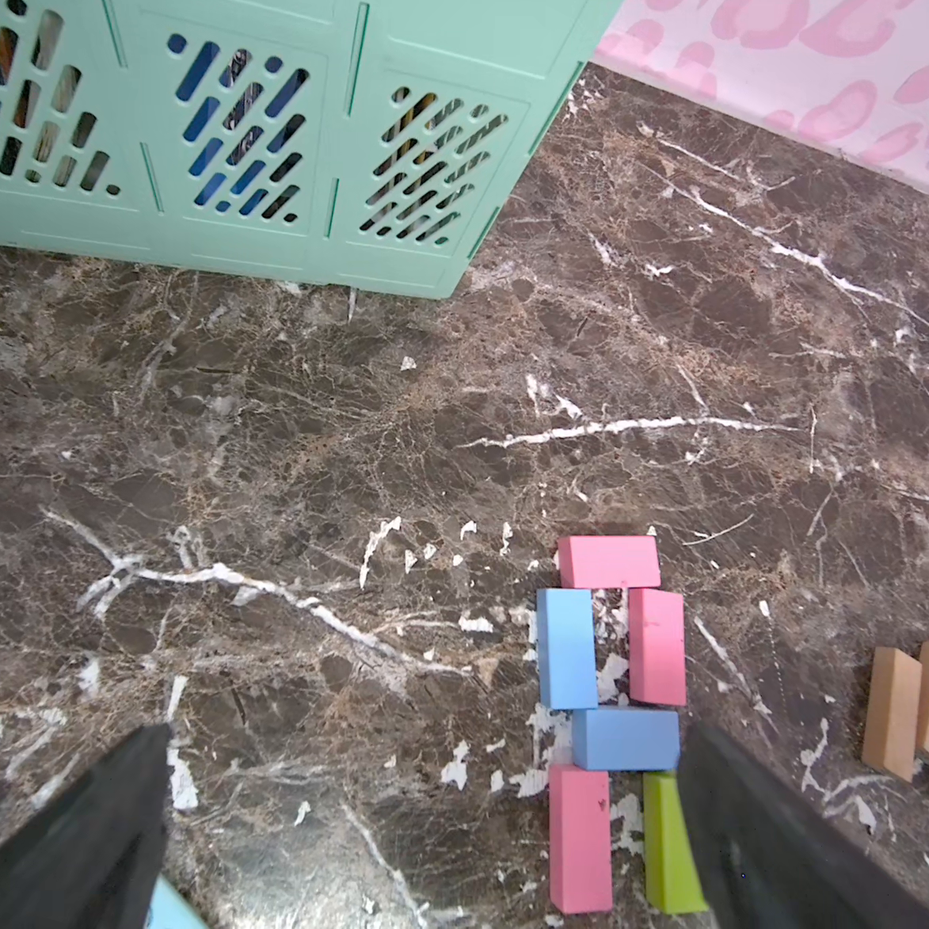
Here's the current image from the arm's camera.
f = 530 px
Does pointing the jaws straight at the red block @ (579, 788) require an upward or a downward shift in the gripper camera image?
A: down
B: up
A
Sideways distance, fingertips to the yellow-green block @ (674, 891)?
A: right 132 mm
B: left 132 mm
A
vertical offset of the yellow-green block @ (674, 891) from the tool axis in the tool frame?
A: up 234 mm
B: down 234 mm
B
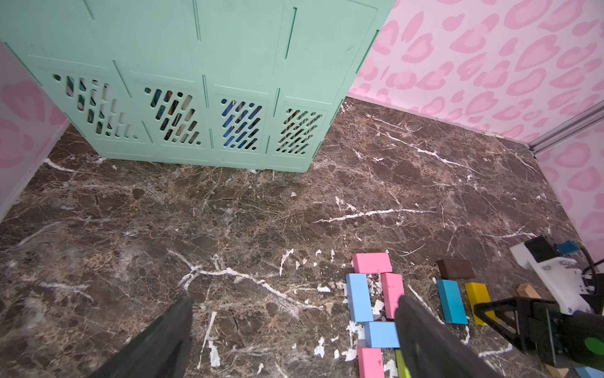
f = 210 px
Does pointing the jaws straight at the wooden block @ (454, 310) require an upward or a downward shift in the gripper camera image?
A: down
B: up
A
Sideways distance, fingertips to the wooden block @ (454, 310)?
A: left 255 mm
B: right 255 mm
B
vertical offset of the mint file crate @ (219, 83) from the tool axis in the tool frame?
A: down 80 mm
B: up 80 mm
B
